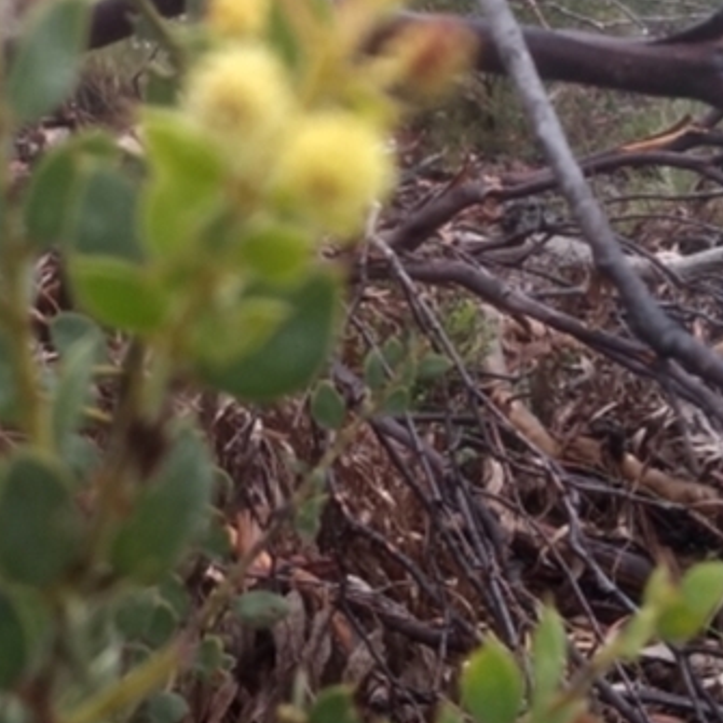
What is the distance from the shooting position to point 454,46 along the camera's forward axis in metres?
0.24

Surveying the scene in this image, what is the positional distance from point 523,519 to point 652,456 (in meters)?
0.26

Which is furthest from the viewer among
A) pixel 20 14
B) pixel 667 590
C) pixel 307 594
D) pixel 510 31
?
pixel 307 594

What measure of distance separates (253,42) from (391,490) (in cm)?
86

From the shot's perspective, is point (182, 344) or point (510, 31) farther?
point (510, 31)

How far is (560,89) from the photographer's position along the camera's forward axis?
3125 mm

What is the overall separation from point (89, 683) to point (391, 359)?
1.72ft

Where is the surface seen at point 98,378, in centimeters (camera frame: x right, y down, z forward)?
(-10, 1, 53)

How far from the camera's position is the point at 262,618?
2.03 feet

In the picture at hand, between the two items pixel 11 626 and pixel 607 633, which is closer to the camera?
pixel 11 626

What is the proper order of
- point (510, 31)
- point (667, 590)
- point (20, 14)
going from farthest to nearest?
point (510, 31) → point (667, 590) → point (20, 14)

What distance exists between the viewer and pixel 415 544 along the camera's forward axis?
102 cm

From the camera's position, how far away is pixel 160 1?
71 centimetres

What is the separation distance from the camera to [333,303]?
226mm

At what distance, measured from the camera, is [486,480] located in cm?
113

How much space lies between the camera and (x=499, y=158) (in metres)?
3.11

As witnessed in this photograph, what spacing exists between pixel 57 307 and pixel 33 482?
962 millimetres

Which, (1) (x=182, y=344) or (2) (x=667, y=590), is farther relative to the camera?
(2) (x=667, y=590)

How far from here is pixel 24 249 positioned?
215 millimetres

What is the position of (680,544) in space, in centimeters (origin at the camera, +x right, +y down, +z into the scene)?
(26, 15, 123)

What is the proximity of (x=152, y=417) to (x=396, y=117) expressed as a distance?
57 millimetres

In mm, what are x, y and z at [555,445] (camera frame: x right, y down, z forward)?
(151, 65, 1187)

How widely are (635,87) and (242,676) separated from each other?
488mm
